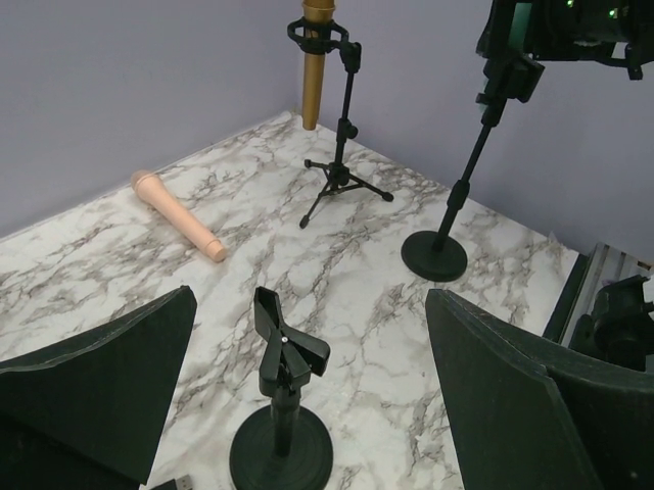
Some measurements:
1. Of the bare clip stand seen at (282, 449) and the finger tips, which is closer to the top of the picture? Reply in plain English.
The finger tips are closer to the top edge than the bare clip stand seen at (282, 449).
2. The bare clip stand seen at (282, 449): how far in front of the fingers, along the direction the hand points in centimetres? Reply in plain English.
The fingertips would draw level with the bare clip stand seen at (282, 449) after a forward move of 2.1 cm.
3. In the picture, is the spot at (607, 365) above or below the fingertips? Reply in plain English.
In the picture, the spot at (607, 365) is below the fingertips.
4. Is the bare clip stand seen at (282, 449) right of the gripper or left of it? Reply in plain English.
In this image, the bare clip stand seen at (282, 449) sits on the gripper's left.
